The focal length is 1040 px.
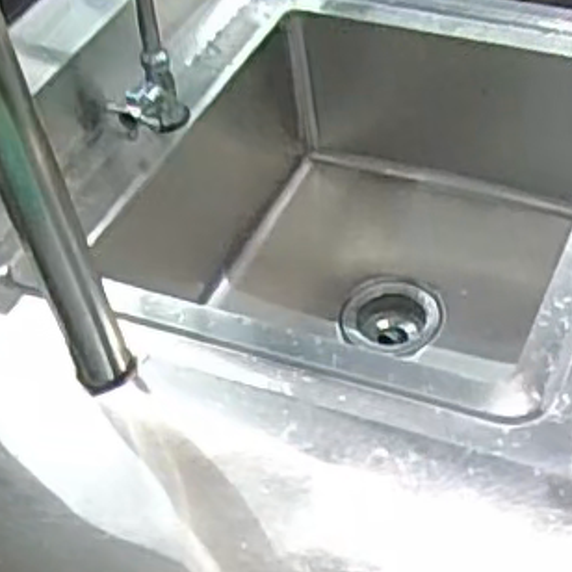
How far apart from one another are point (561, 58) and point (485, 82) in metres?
0.105

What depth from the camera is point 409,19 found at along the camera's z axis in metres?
1.134

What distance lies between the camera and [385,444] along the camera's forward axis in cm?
75.3

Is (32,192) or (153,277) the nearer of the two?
(32,192)

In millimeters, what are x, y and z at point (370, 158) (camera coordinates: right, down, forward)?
(103, -153, 1264)

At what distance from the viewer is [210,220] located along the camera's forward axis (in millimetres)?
1387

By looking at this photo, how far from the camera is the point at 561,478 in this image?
0.713m

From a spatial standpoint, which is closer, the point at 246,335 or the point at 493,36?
the point at 246,335

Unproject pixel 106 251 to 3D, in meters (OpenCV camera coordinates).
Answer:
(-0.227, -0.043, 1.383)

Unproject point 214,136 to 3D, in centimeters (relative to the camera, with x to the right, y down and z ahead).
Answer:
(-8.4, -18.0, 129.3)

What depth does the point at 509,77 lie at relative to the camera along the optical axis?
114.3cm

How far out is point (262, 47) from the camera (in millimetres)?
1188

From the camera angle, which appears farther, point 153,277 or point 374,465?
point 153,277

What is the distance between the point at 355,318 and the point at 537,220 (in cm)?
23.9

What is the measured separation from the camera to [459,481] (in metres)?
0.722

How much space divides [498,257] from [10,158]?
2.109 ft

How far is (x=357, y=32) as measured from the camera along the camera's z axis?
114.3 cm

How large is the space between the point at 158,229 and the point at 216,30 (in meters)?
0.291

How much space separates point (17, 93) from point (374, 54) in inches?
23.58

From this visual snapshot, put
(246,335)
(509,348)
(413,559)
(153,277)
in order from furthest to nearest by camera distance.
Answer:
(153,277) > (509,348) > (246,335) > (413,559)

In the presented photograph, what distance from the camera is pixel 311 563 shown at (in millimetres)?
692

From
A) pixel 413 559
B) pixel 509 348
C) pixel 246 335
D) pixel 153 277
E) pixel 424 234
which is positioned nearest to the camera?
pixel 413 559

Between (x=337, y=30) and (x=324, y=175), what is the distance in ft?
0.594
